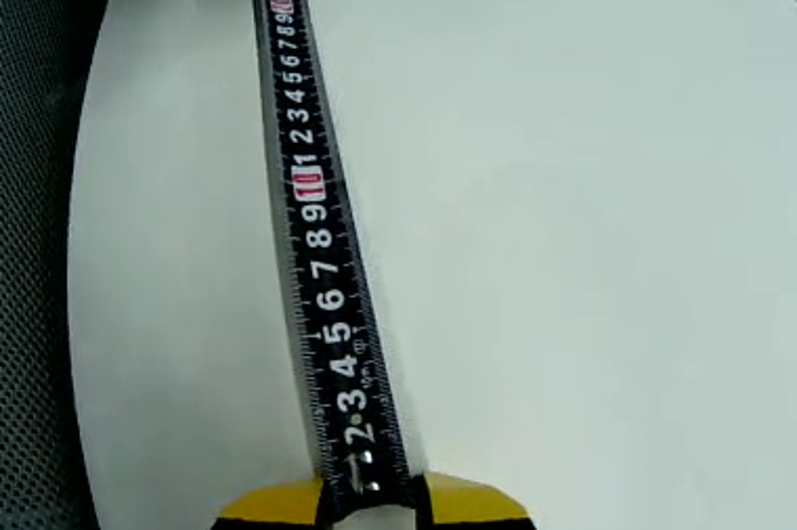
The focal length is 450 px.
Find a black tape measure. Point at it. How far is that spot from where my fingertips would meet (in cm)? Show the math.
Where the fingertips would meet: pixel (373, 472), depth ≈ 12.5 cm
Black tape measure: pixel (347, 384), depth ≈ 12.4 cm
Forward = object depth − fingertip depth = 12.4 − 12.5 = -0.1 cm
Right of the fingertips ≈ -0.8 cm
Down from the fingertips ≈ -2.9 cm
Distance = √(forward² + right² + down²) = √((-0.1)² + (-0.8)² + (-2.9)²) = 3.0 cm
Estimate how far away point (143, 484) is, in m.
0.127
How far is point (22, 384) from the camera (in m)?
0.131
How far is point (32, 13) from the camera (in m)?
0.166
